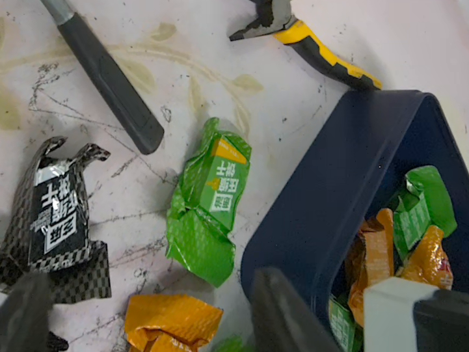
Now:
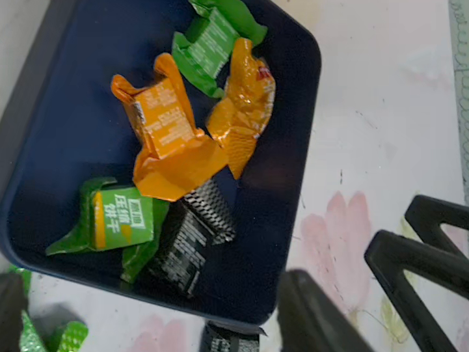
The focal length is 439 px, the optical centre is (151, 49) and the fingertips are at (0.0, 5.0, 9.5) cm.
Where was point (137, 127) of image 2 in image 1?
[356, 259]
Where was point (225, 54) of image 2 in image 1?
[420, 232]
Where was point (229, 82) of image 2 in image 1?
[412, 258]
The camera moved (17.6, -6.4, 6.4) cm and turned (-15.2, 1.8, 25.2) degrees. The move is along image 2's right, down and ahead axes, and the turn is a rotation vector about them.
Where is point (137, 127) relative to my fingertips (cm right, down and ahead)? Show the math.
Same point in image 1: (356, 259)
Lens distortion: small
With the camera's turn undone = (356, 259) rotated by (15.2, -1.8, -25.2) degrees = (369, 37)
Parallax in x = 369 - 137 = 232 px
Pixels from centre = 369 - 151 = 218 px
Depth = (focal length · move right - pixels from centre · move ahead) / parallax = (439 · 17.6 - 218 · 6.4) / 232 = (7726.4 - 1395.2) / 232 = 6331.2 / 232 = 27.3 cm
Right of the camera ≈ -0.9 cm
Down from the camera ≈ 4.5 cm
From the fingertips = (right, down, depth) - fingertips = (-0.9, 4.5, 27.3) - (0.0, 5.0, 9.5) = (-0.9, -0.5, 17.8) cm
Would the fingertips close on that exact spot? no
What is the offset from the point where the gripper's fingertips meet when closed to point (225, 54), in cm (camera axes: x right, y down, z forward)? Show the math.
Same point in image 1: (420, 232)
Lens distortion: small
With the camera's turn undone = (420, 232) rotated by (15.2, -1.8, -25.2) degrees = (417, -11)
Parallax in x = 417 - 225 = 192 px
Pixels from centre = 417 - 151 = 266 px
Depth = (focal length · move right - pixels from centre · move ahead) / parallax = (439 · 17.6 - 266 · 6.4) / 192 = (7726.4 - 1702.4) / 192 = 6024 / 192 = 31.4 cm
Right of the camera = (x - centre x) · depth / focal length = (225 - 151) · 31.4 / 439 = 5.3 cm
Down from the camera = (y - centre y) · depth / focal length = (54 - 49) · 31.4 / 439 = 0.4 cm
From the fingertips = (right, down, depth) - fingertips = (5.3, 0.4, 31.4) - (0.0, 5.0, 9.5) = (5.3, -4.6, 21.9) cm
Would the fingertips close on that exact spot? no
